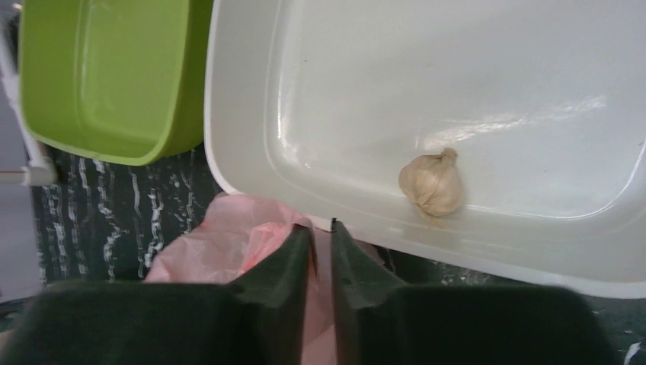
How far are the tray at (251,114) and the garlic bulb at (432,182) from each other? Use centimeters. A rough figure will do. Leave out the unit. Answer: 19
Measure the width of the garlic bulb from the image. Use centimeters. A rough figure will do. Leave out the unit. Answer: 4
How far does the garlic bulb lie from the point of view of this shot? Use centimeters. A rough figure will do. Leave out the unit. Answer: 24
